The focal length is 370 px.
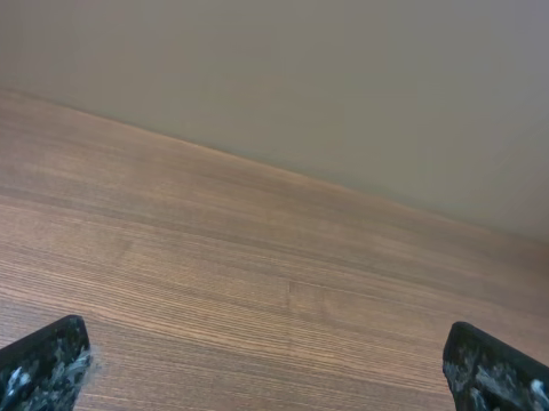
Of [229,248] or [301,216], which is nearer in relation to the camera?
[229,248]

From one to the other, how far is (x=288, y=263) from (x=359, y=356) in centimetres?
12.6

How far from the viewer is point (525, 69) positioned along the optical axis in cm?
56.7

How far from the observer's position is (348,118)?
0.602m

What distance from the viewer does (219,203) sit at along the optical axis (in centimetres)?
47.6

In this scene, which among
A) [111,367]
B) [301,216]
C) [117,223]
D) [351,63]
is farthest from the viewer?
[351,63]

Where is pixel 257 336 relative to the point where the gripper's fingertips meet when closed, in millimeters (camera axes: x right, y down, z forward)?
(-13, 78, 220)

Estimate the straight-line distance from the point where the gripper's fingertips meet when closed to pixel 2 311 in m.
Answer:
0.258

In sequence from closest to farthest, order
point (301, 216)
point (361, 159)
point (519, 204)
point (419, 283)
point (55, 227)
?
point (55, 227), point (419, 283), point (301, 216), point (361, 159), point (519, 204)

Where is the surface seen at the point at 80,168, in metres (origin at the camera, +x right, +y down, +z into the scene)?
(-0.235, -0.045, 0.445)

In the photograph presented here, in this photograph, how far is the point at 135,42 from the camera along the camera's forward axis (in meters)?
0.539

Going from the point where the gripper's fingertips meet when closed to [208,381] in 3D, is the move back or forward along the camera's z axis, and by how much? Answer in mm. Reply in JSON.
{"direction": "forward", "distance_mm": 171}

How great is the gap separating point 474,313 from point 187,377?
35.4 centimetres

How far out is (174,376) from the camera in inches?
10.28

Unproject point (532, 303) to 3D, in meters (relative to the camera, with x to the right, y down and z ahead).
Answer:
(0.358, 0.136, 0.512)

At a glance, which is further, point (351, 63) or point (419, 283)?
point (351, 63)

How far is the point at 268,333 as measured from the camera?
321 millimetres

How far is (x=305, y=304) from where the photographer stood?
14.49 inches

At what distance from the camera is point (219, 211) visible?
46.0 cm

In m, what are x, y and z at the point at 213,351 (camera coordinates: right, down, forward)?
(-0.048, 0.114, 0.289)

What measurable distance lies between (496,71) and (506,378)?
627 millimetres

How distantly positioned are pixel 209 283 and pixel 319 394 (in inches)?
5.37

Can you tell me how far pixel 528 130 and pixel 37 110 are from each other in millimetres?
777

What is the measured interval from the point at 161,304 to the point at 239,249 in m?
0.118

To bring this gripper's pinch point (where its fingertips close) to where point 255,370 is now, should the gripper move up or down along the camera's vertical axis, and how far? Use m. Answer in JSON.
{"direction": "down", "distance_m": 0.094}

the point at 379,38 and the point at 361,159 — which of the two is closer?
the point at 379,38

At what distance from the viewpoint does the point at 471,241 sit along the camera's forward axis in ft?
2.047
